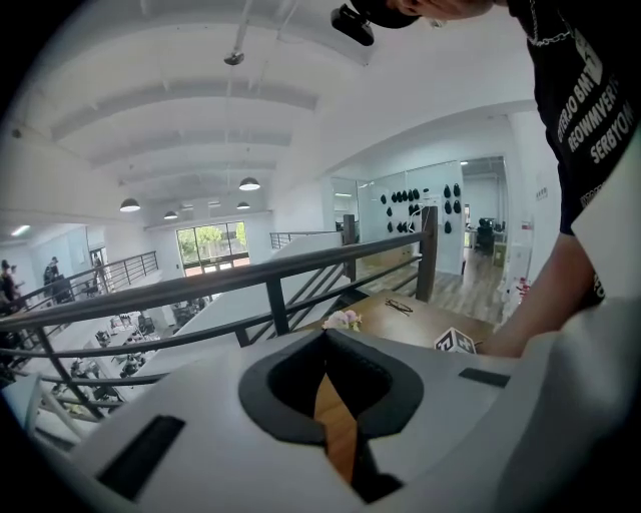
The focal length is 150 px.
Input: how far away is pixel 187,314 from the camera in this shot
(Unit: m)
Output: Around 5.215 m.
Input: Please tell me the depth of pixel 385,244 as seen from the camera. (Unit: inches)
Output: It's 36.9 in away.
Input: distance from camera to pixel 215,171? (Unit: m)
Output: 4.037 m.
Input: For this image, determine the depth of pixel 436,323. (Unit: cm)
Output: The depth is 50.0 cm.
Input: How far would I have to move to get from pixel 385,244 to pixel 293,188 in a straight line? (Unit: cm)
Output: The distance is about 415.1 cm.
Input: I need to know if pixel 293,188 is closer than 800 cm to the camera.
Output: yes
